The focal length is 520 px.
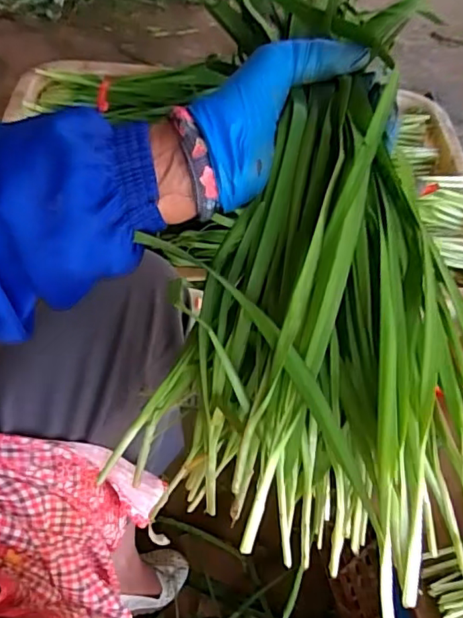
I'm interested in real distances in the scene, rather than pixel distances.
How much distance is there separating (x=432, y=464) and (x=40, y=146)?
0.947ft

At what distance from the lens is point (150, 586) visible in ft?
2.041

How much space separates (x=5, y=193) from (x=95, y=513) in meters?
0.295

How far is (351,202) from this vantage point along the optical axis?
0.285 m

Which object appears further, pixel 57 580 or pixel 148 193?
pixel 57 580

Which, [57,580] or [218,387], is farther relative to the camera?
[57,580]

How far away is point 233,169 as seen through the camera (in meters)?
0.304

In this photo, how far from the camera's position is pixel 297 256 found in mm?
300

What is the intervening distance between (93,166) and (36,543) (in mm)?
281

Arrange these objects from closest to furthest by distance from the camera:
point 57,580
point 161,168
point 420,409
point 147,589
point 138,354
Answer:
point 420,409
point 161,168
point 57,580
point 138,354
point 147,589

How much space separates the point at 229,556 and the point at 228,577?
0.032 m

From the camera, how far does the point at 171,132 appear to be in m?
0.308

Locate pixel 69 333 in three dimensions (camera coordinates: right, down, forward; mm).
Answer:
(-156, 25, 496)

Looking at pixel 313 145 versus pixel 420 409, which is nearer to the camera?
pixel 420 409

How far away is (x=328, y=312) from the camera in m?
0.282

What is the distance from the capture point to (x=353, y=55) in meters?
0.335

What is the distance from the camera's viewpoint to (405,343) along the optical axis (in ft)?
0.950

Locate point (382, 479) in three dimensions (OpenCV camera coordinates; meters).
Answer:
(0.079, 0.090, 0.268)

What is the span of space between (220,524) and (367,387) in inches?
22.24

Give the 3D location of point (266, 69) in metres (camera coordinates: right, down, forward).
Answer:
(0.018, -0.132, 0.327)

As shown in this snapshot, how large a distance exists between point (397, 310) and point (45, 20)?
1.936 m

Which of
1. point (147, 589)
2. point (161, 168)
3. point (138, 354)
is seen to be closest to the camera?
point (161, 168)

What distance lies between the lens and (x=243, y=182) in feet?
1.020
